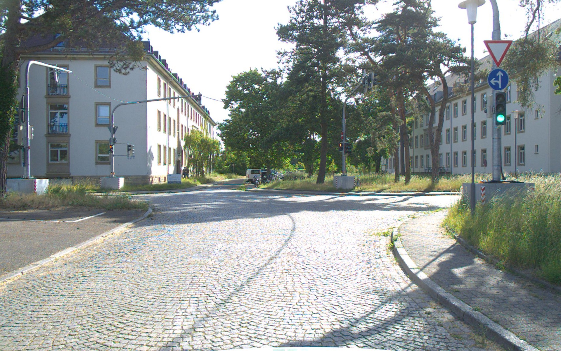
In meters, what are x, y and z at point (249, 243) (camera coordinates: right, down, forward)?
(-0.75, 1.42, 9.95)

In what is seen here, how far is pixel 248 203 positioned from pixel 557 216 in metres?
16.3

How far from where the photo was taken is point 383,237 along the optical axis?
451 inches

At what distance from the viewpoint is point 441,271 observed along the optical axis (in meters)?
7.03

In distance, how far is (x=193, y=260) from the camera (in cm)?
831

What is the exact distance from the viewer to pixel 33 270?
7.94m

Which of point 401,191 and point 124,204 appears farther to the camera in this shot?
point 401,191

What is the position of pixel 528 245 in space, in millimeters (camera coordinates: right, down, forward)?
(3617, 1028, 7019)

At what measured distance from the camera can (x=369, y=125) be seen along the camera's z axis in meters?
38.5

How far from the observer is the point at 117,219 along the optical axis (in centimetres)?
1518

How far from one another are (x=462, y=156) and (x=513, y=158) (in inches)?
538

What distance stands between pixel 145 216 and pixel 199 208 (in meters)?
3.58

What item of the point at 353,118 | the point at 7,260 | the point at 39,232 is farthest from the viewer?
the point at 353,118

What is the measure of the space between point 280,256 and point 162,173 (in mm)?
45569

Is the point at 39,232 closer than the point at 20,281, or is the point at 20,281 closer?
the point at 20,281

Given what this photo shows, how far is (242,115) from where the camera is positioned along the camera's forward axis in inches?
2061

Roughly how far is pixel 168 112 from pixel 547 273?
53193 mm

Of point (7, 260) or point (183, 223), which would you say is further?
point (183, 223)

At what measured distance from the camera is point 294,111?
4168 cm

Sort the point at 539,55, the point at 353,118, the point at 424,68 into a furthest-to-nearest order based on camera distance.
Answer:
the point at 353,118, the point at 424,68, the point at 539,55

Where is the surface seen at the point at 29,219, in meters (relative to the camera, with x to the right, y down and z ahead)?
(-7.88, 1.37, 14.55)

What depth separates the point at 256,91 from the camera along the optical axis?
55.6m

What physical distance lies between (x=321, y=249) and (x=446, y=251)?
7.77 ft
